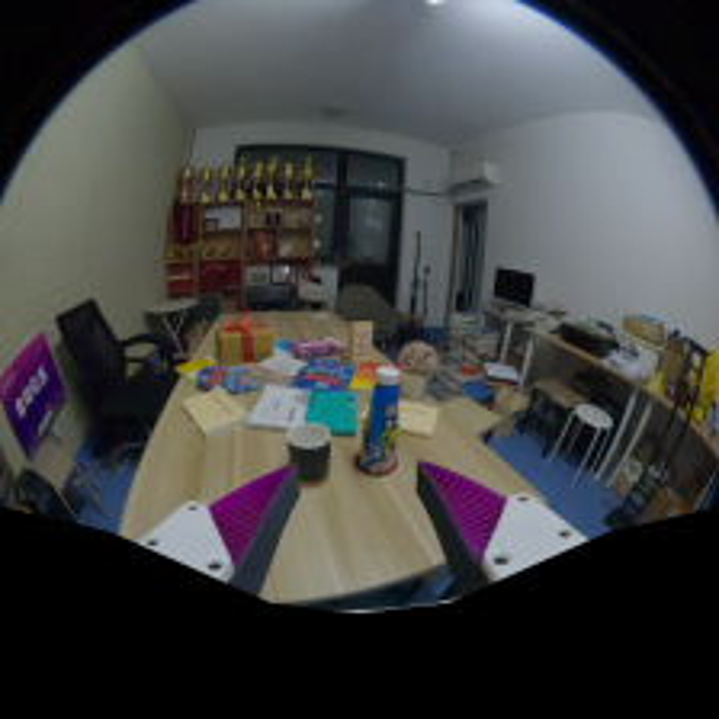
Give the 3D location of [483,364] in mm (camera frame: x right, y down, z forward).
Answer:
(1113, 58, 2399)

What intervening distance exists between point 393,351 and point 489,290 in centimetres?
147.3

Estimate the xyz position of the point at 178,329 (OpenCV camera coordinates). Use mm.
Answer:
(-1810, -286, 2333)

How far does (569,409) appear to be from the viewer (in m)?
1.479

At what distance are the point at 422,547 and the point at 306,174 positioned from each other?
3.599 metres

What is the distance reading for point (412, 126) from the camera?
104.67 inches

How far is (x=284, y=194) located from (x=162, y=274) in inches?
67.17

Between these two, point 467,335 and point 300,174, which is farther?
point 300,174

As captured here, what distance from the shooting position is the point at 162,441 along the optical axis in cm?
53.5

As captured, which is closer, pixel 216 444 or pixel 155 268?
pixel 216 444

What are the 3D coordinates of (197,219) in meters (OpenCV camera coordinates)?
(-1.908, -1.607, 2.551)

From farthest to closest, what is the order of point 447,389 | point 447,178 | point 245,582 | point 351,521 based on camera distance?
1. point 447,178
2. point 447,389
3. point 351,521
4. point 245,582

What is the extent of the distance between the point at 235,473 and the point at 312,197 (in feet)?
10.729

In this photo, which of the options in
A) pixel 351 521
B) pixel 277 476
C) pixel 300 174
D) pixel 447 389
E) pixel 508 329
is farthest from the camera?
pixel 300 174

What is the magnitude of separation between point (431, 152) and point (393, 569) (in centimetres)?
460.3

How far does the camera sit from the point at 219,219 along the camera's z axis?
2736 millimetres

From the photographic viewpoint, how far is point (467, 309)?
386.5 centimetres

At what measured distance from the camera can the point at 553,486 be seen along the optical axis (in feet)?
4.381

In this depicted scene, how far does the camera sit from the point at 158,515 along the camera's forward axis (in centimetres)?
33.5

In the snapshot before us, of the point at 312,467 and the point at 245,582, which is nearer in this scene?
the point at 245,582

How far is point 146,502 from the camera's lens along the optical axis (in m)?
0.349

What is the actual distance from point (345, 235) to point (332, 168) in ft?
3.170

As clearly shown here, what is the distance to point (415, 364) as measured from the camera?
798 mm
